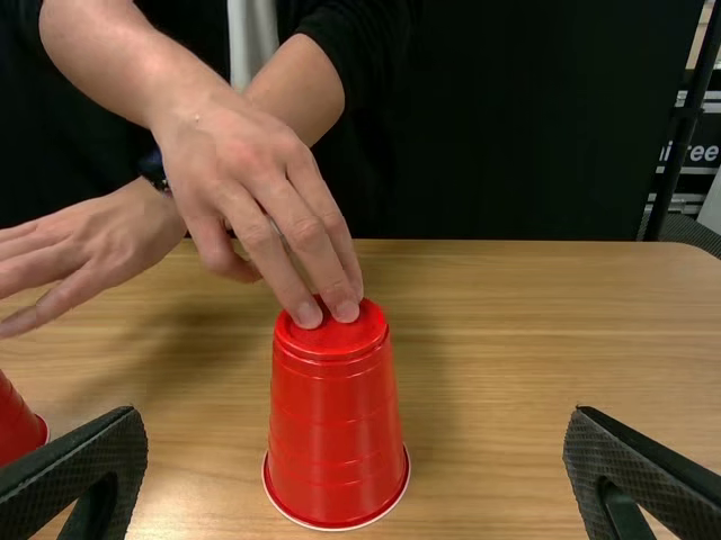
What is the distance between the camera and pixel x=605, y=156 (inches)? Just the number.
34.5
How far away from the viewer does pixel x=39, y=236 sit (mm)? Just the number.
286
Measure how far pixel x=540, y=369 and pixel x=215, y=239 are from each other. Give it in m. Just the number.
0.291
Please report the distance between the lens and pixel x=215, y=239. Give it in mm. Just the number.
246
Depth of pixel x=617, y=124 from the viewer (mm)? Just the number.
851
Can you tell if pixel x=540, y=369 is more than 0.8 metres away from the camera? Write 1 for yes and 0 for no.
0
